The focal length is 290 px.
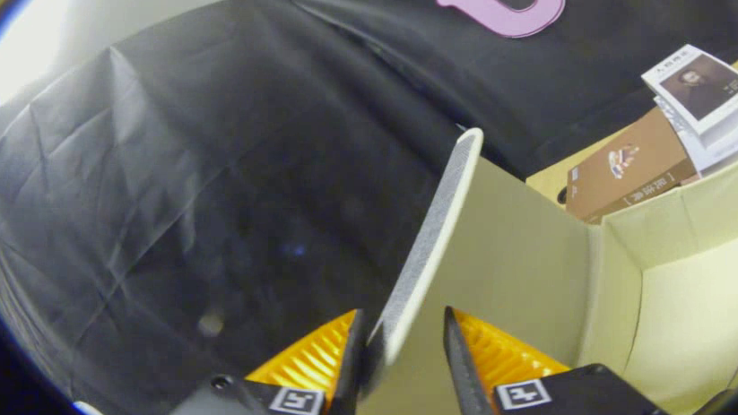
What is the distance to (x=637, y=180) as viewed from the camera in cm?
31.9

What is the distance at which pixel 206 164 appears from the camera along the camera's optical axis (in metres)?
0.514

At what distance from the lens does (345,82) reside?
2.472 ft

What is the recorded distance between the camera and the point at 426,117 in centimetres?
81.7

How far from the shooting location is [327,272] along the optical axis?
540 mm

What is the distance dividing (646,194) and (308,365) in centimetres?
50.9

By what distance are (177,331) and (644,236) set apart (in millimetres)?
672

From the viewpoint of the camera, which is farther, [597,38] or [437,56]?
[437,56]

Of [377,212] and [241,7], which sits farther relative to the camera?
[241,7]

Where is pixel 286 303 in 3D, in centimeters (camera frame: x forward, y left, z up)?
(48.5, 15.0, -19.5)

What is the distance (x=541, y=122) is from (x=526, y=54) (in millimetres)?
255

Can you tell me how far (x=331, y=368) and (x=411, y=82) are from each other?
36.29 inches

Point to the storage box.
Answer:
(683, 313)

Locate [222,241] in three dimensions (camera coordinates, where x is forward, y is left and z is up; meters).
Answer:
(0.478, 0.263, -0.071)

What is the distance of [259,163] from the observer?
567 millimetres

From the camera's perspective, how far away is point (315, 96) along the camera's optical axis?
2.221 ft

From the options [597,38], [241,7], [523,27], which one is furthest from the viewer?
[241,7]

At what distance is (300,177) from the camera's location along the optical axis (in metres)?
0.594
